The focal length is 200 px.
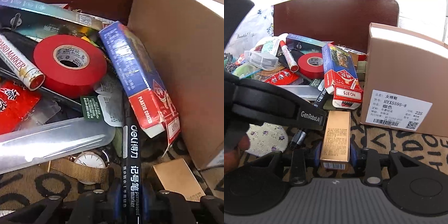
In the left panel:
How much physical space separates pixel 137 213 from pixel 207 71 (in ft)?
0.403

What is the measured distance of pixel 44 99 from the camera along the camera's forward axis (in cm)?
17.5

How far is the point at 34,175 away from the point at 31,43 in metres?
0.131

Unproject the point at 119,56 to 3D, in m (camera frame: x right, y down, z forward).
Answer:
(0.005, -0.043, 0.151)

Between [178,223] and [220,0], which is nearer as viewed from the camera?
[178,223]

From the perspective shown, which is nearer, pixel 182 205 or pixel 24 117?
pixel 182 205

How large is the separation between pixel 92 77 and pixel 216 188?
15.6 cm

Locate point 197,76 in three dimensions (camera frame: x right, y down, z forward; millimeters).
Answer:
(75, -33, 166)

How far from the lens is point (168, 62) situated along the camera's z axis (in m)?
0.218

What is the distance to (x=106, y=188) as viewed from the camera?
0.155 meters

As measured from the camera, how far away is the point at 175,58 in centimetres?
20.1

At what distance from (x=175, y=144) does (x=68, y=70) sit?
124 mm

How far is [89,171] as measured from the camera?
0.151m

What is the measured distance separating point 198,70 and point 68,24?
0.151 m

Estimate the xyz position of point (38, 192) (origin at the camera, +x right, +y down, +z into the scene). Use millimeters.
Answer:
(-59, 61, 142)

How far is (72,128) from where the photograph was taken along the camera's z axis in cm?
16.1

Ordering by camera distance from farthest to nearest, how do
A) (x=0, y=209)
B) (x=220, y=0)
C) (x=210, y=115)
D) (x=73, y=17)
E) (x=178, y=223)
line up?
1. (x=220, y=0)
2. (x=73, y=17)
3. (x=210, y=115)
4. (x=0, y=209)
5. (x=178, y=223)

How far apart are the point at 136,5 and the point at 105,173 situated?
0.946ft

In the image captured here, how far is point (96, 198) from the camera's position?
9.5 cm

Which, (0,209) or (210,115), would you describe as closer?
(0,209)

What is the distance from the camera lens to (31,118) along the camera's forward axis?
172 mm

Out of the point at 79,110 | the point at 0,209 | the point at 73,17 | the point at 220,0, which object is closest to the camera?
the point at 0,209

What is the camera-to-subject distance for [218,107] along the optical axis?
5.60 inches
